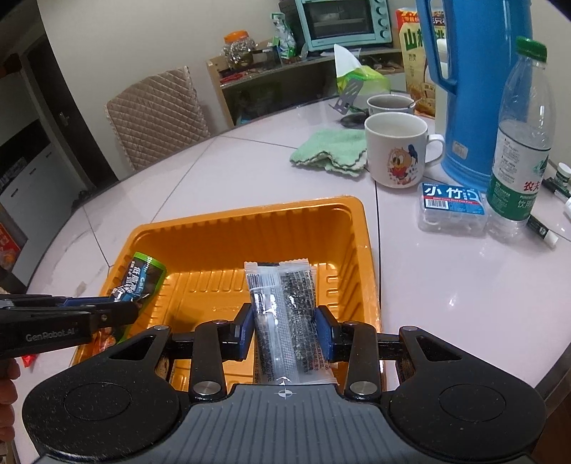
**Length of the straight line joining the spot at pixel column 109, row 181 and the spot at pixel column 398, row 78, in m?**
The distance is about 3.064m.

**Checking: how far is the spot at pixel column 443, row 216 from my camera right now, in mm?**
Around 260mm.

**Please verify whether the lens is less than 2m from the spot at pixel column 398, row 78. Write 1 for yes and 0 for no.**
1

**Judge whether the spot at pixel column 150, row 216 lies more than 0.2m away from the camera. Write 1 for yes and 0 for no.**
1

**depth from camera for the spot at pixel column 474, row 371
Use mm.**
Approximately 54mm.

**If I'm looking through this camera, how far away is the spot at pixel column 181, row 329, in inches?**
10.5in from the camera.

